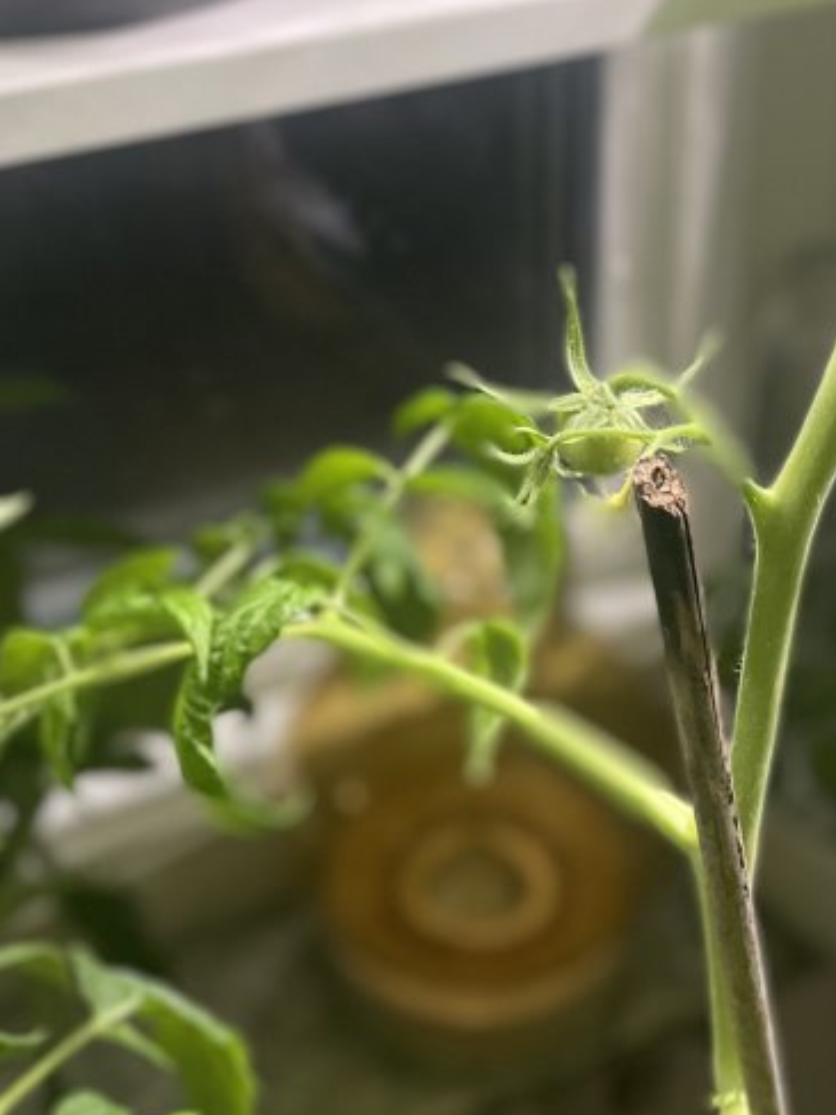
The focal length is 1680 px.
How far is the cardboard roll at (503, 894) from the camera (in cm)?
95.6
